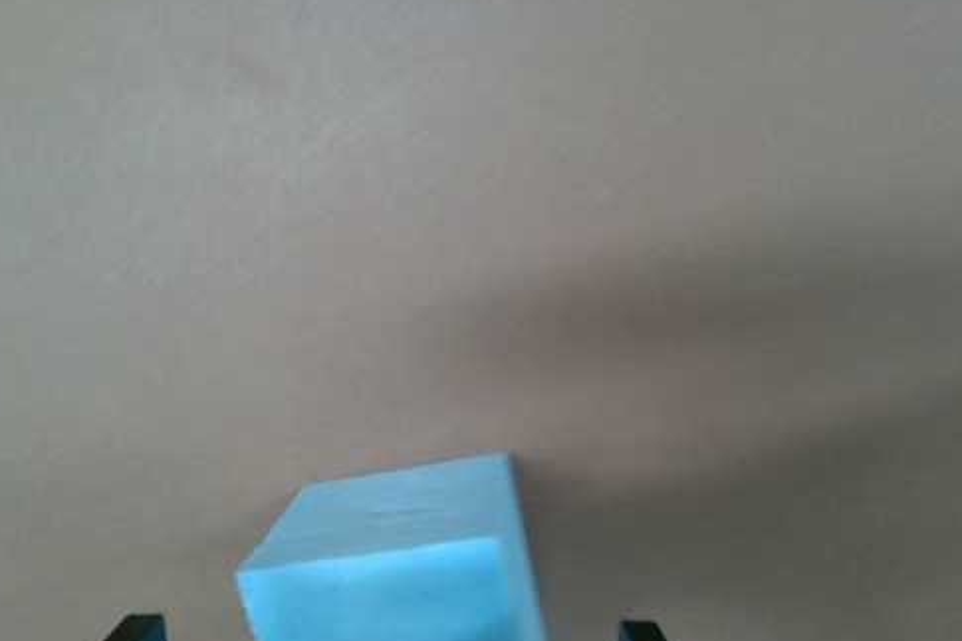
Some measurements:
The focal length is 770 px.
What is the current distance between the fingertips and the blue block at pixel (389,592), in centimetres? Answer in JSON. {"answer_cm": 1.9}
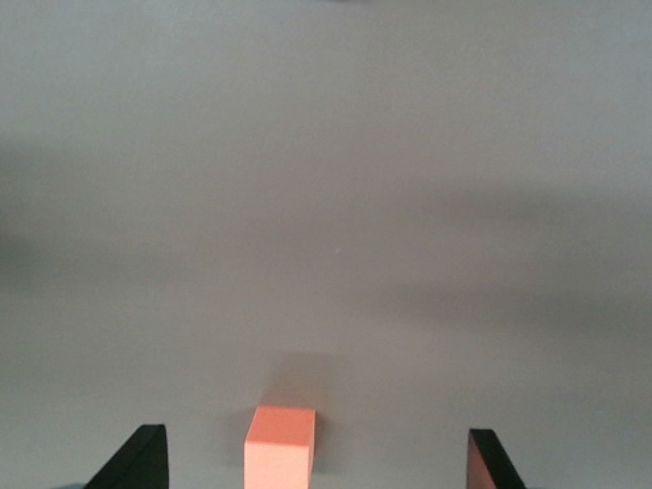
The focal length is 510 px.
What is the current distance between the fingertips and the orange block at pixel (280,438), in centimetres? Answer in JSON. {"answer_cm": 34.8}
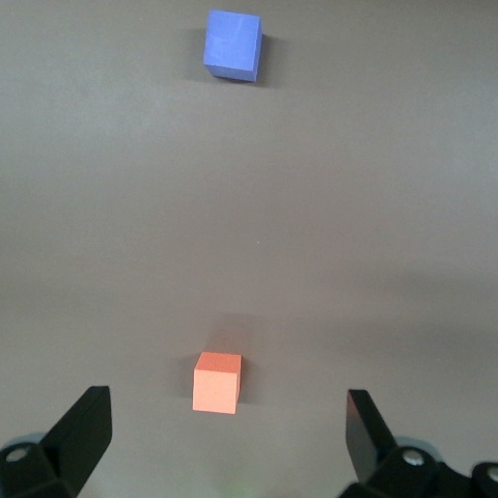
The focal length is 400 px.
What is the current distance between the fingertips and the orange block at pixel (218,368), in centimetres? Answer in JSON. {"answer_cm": 42.0}
